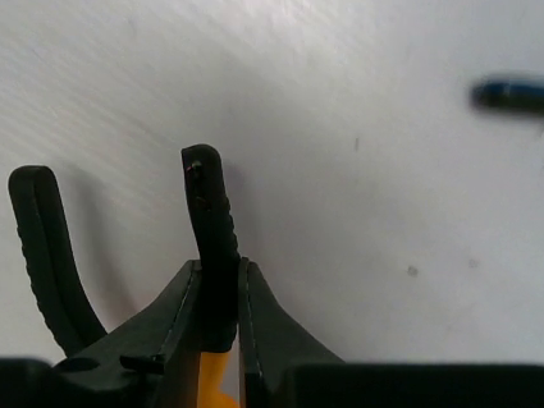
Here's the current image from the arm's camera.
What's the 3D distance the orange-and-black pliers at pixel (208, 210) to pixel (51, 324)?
About 0.058 m.
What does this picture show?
A black gripper is closed around a ridged black handle-like part above a pale surface, with another similar black part to its left and a blurry dark object at the upper right.
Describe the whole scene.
The view looks down on a pale, slightly marked surface, with a black gripper along the bottom edge. Two ridged black handle-like parts stick up on the left, one of them between the gripper's fingers, with a bit of orange showing below it. A blurry dark rounded object comes in from the right edge near the top.
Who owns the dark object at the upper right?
Can't tell from the photo.
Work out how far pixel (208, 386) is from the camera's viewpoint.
About 0.145 m.
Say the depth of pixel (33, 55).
About 0.157 m.
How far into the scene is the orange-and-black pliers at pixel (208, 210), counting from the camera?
About 0.133 m.
